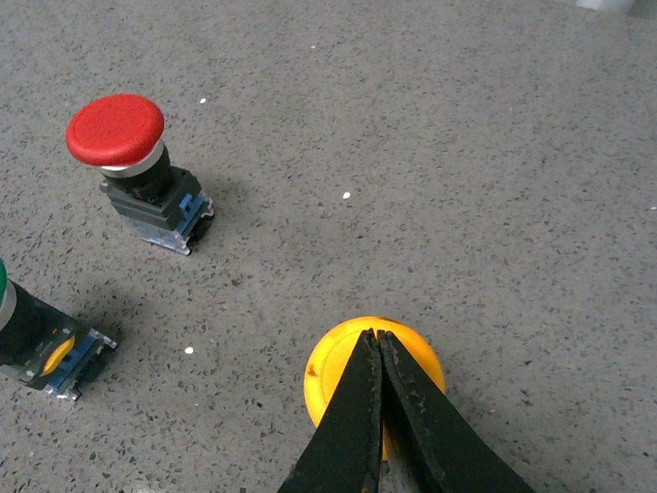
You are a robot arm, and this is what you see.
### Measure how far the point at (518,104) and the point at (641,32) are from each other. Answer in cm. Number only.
13.2

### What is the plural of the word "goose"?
Geese

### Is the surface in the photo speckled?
Yes, the grey surface has small light and dark specks all over it.

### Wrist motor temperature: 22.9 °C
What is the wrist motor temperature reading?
22.9 °C

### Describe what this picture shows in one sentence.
A dark gripper reaches over a round yellow object on a speckled grey surface, with a red-topped push button and a partly visible green-topped one lying to the left.

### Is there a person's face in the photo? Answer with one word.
No

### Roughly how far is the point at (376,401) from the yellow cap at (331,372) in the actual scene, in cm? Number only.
3.0

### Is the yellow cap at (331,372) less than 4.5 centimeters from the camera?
no

